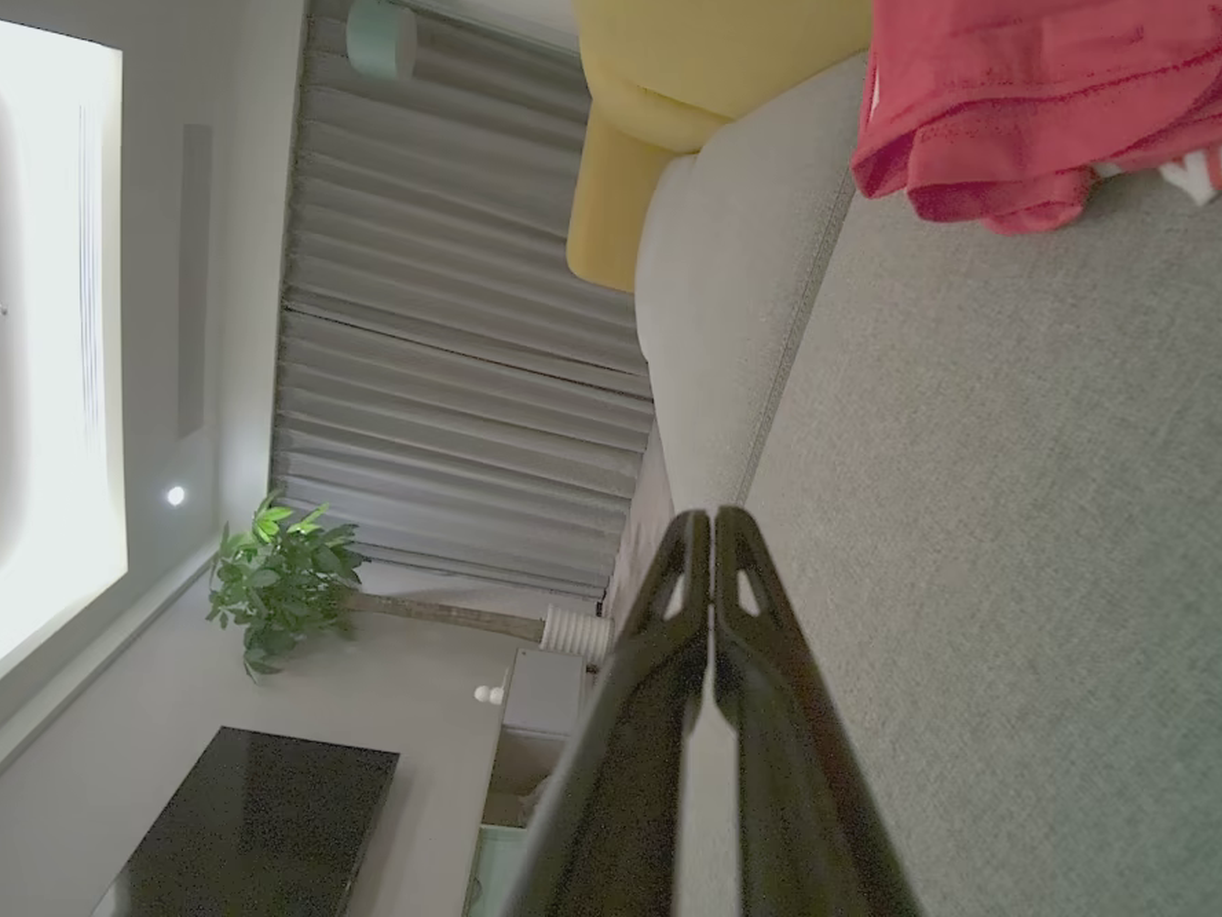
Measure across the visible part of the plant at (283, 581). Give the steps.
Physical size ≈ 71.8 cm
Opposite edges: (222, 625), (354, 531)
Size in pixels = √((354 − 222)² + (625 − 531)²) = 162 px
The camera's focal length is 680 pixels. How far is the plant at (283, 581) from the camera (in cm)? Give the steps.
Depth = focal length × physical size / size in pixels = 680 × 71.8 / 162 = 301.4 cm
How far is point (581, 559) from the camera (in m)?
4.21
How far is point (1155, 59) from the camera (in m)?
0.14
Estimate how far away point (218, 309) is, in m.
3.38
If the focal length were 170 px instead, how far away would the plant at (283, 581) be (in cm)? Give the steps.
Depth = focal length × physical size / size in pixels = 170 × 71.8 / 162 = 75.3 cm
